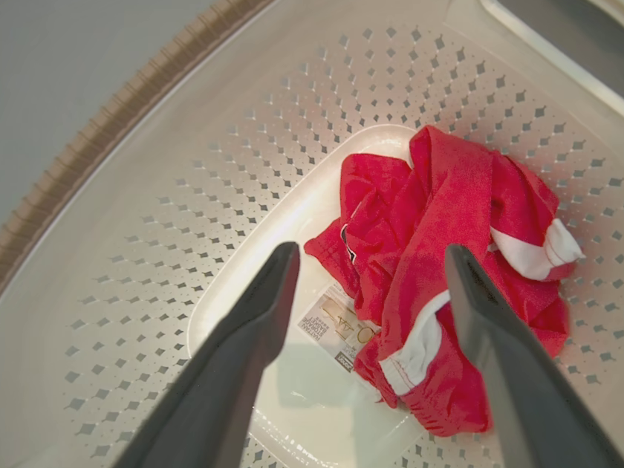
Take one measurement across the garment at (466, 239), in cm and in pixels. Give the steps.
Actual span ~ 17.4 cm
Edge pixels: (355, 361), (529, 171)
Span in the image = sqrt((529 - 355)**2 + (361 - 171)**2) = 258 px
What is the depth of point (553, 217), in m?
0.214
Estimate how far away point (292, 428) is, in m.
0.277
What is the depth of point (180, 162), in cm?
17.0
